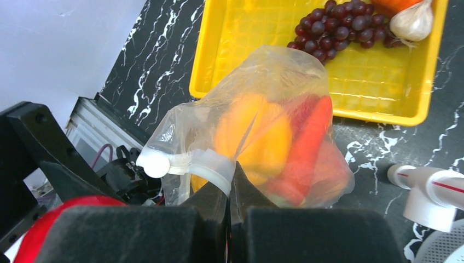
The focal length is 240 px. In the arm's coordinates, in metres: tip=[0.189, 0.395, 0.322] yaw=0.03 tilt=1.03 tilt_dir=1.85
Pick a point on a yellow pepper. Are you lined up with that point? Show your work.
Yellow pepper: at (263, 150)
Where the gripper would land, going straight down: (229, 164)
Gap right in the image ≈ 0.017 m
Gap up in the image ≈ 0.008 m
Image right, in the arm's axes = (cos(yaw), sin(yaw)) = (cos(0.03), sin(0.03)) = (1.000, 0.030)
Image up, in the arm's axes = (-sin(yaw), cos(yaw)) = (-0.030, 1.000)
Move = gap right * image right + gap up * image up = 0.017 * (1.000, 0.030) + 0.008 * (-0.030, 1.000) = (0.017, 0.009) m
Target = tip + move = (0.189, 0.395) + (0.017, 0.009) = (0.206, 0.404) m
Distance to move = sqrt(0.017^2 + 0.009^2) = 0.019 m
Lined up (within 0.02 m)? 0.019 < 0.02, so yes
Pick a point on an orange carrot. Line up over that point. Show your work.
Orange carrot: at (290, 186)
Where the gripper would land, going straight down: (229, 164)
Gap right in the image ≈ 0.032 m
Gap up in the image ≈ -0.017 m
Image right, in the arm's axes = (cos(yaw), sin(yaw)) = (cos(0.03), sin(0.03)) = (1.000, 0.030)
Image up, in the arm's axes = (-sin(yaw), cos(yaw)) = (-0.030, 1.000)
Move = gap right * image right + gap up * image up = 0.032 * (1.000, 0.030) + (-0.017) * (-0.030, 1.000) = (0.033, -0.016) m
Target = tip + move = (0.189, 0.395) + (0.033, -0.016) = (0.222, 0.379) m
Distance to move = sqrt(0.033^2 + (-0.016)^2) = 0.037 m
Already lined up (within 0.02 m)? 0.037 >= 0.02, so no
